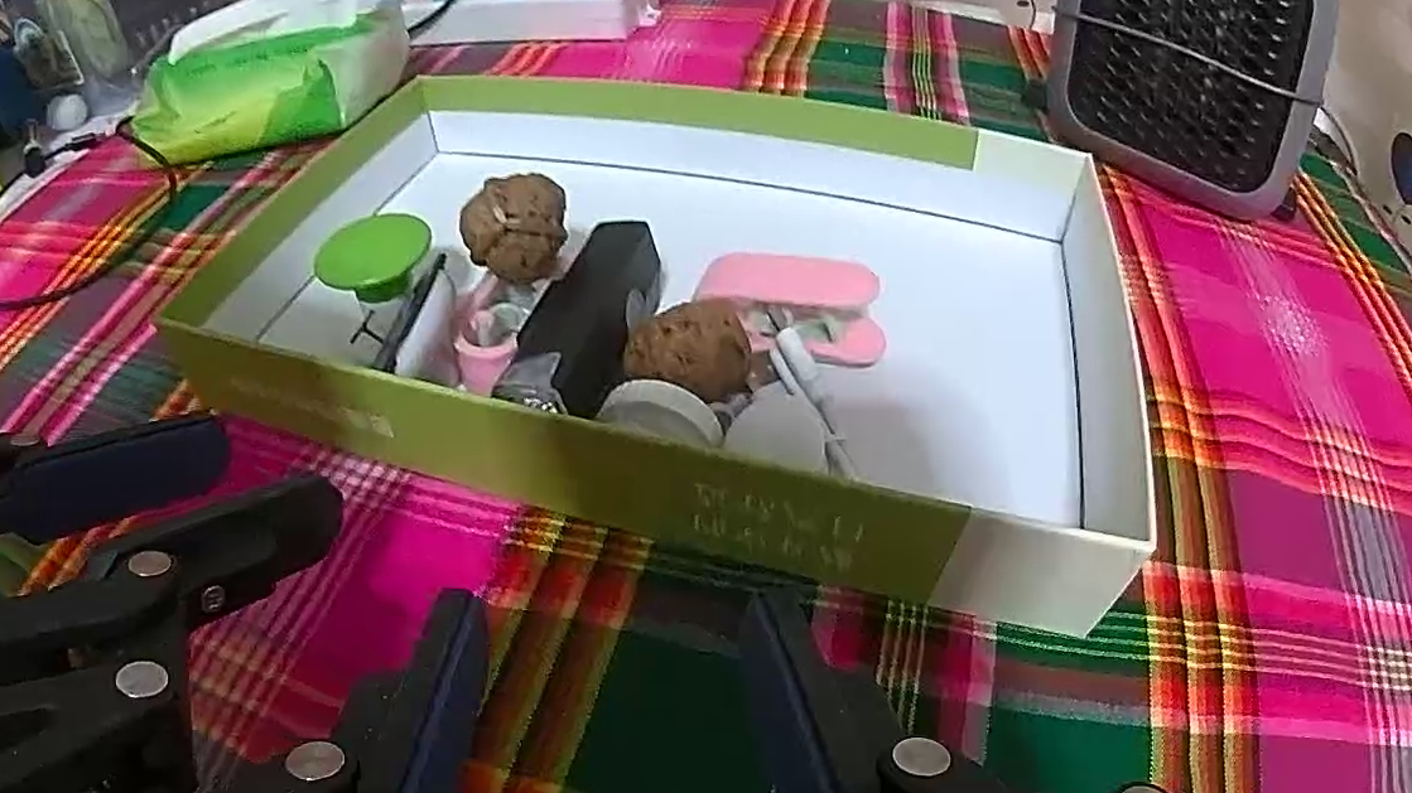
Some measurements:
A grasp on the wrinkled brown walnut seen at (511, 227) requires a jaw opening of about 2.7cm.
In this image, the depth of the wrinkled brown walnut seen at (511, 227) is roughly 18.4cm.
